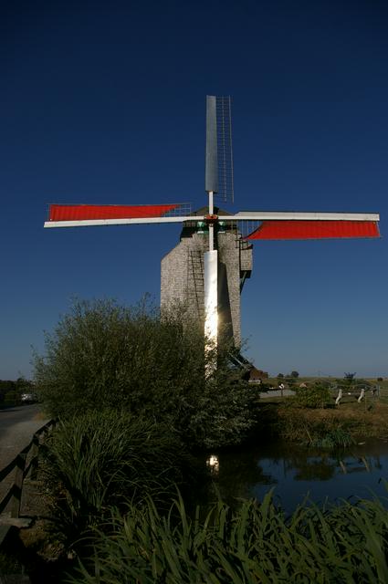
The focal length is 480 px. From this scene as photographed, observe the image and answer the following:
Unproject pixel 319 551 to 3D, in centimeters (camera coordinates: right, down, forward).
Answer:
(91, 187, 345)

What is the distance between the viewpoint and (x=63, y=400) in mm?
15047

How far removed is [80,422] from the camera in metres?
8.86

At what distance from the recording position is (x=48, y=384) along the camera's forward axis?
16391 millimetres

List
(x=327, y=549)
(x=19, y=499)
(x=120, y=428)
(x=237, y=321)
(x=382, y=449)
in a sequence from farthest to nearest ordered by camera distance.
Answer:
(x=237, y=321), (x=382, y=449), (x=120, y=428), (x=19, y=499), (x=327, y=549)

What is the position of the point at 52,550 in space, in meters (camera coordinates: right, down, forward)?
(-1.99, 3.65, 6.74)

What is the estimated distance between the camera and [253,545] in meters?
3.54

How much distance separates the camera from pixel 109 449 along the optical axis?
781 cm

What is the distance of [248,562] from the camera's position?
3143 millimetres

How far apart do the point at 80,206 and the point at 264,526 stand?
23536 millimetres

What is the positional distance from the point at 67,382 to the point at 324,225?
1615cm

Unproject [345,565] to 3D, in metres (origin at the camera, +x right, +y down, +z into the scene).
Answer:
(0.94, 1.70, 2.98)

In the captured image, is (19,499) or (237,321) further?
(237,321)

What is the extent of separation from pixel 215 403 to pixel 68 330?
18.7 feet

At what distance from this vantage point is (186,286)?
83.0ft

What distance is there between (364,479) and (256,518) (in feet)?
32.1

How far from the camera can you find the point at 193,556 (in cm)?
365

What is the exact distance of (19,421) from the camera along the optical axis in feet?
71.1

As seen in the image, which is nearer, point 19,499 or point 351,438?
point 19,499

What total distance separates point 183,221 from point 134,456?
60.0ft

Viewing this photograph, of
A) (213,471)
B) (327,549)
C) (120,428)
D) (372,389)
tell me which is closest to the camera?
(327,549)

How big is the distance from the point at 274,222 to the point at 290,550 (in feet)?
75.3

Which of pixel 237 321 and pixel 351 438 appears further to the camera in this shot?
pixel 237 321
